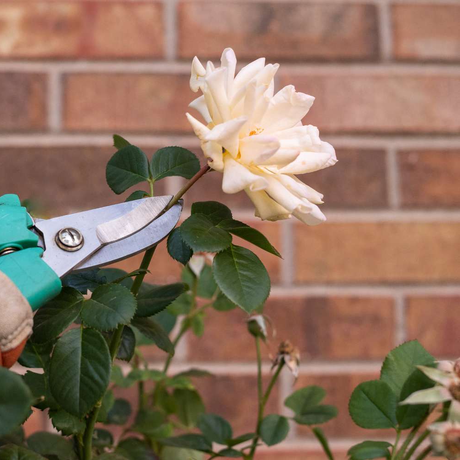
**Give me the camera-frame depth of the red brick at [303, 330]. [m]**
around 0.816 metres

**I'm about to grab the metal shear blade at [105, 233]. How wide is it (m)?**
around 0.027 metres

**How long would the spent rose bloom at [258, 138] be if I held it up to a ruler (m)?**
around 0.093 metres

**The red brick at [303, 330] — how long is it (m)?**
around 0.182 metres

